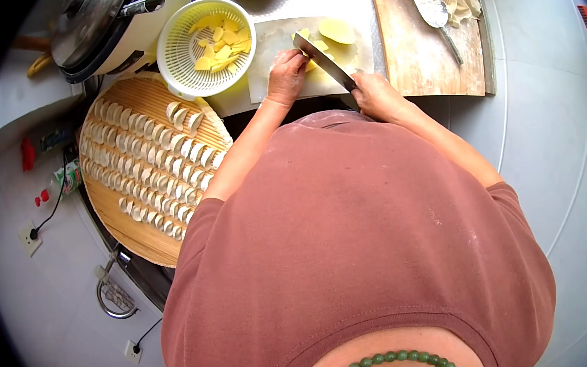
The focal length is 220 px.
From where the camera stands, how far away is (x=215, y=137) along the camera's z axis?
47.2 centimetres

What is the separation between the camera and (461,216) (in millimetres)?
137

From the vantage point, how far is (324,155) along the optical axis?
0.698ft

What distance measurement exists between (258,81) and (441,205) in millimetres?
442

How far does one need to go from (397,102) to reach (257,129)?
9.33 inches

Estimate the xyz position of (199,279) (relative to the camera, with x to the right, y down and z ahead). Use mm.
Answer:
(-89, 88, 174)

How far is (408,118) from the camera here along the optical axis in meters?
0.281

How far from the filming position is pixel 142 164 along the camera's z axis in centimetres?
49.6

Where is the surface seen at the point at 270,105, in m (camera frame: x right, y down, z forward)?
(-0.045, -0.149, 0.394)

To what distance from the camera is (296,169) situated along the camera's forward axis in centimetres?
20.8

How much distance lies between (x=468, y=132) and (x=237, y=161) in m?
0.759

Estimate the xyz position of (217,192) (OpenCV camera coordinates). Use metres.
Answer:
(-0.116, 0.014, 0.317)

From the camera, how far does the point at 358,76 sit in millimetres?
319

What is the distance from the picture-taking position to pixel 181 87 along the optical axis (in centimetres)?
38.3

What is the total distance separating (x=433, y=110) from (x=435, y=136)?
65.4cm

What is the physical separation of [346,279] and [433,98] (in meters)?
0.906

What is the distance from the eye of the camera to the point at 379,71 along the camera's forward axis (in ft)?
1.440

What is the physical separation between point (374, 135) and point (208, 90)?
35.5 centimetres
